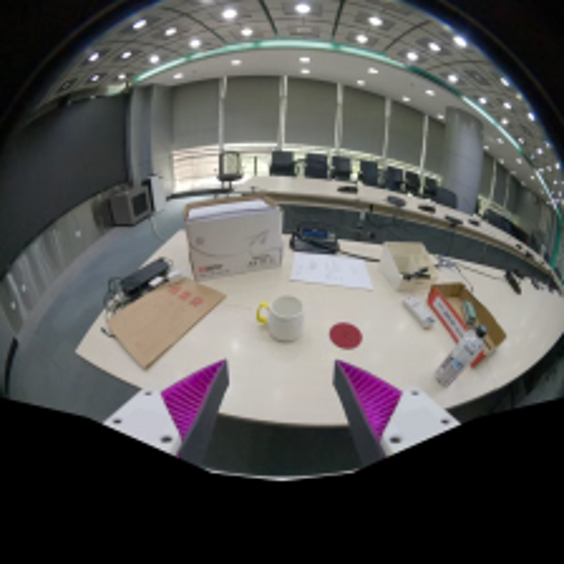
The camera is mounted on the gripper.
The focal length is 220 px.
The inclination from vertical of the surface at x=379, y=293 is 90 deg.
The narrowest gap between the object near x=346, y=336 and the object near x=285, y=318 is 8.4 centimeters.
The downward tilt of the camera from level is 36 deg.
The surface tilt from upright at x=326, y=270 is 89 deg.
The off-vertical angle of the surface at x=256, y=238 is 2 deg.
